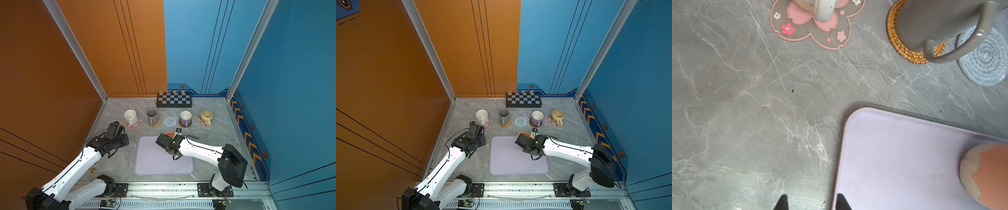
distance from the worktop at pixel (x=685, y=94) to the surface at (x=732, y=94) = 6 centimeters.
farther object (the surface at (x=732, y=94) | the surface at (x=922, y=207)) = The surface at (x=922, y=207).
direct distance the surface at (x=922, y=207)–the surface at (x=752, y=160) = 25 centimeters.
